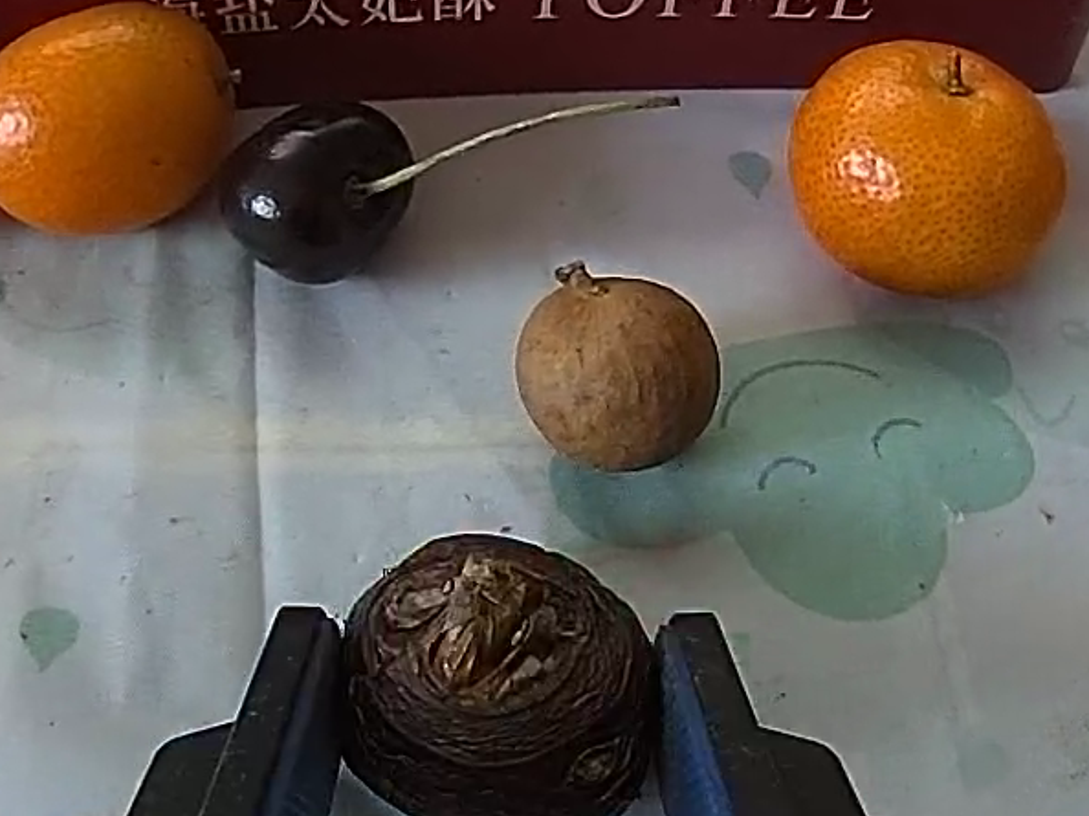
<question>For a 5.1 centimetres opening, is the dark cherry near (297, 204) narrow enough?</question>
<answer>Yes</answer>
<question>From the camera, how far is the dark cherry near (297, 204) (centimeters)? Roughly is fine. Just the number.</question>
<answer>15</answer>
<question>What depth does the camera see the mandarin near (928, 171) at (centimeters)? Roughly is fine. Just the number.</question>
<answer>14</answer>
